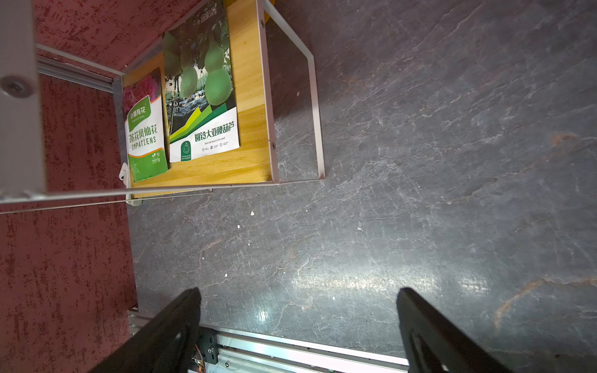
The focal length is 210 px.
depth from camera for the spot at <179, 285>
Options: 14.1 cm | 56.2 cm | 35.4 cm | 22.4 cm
56.2 cm
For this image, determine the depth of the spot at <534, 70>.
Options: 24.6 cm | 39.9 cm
24.6 cm
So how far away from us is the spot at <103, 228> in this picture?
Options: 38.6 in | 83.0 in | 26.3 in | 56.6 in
26.3 in
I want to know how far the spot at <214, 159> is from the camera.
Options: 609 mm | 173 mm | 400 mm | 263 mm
263 mm
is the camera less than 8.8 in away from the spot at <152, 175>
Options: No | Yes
No
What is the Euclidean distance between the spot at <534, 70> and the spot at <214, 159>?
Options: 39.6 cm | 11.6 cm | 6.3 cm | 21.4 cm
39.6 cm
